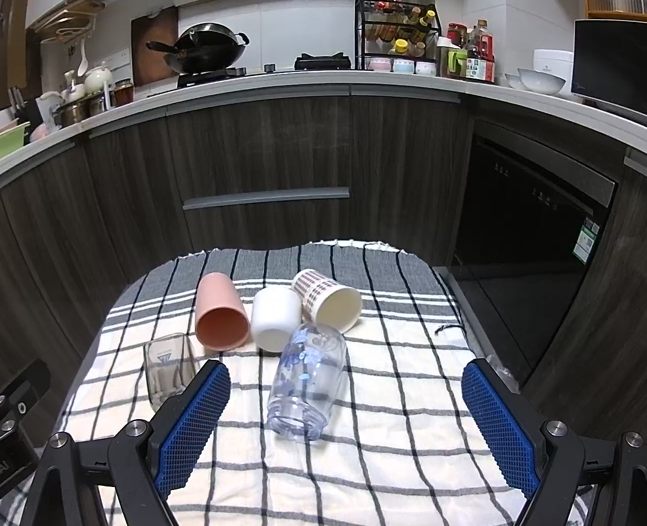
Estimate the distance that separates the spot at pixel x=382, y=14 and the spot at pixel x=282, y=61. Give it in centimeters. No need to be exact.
51 centimeters
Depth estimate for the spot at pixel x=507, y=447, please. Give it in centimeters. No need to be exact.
7 centimeters
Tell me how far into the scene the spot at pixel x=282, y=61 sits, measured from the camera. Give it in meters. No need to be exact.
1.25 meters
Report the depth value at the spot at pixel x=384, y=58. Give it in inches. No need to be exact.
40 inches
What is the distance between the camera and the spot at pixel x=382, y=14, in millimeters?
974 millimeters
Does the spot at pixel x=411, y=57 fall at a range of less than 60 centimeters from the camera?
no
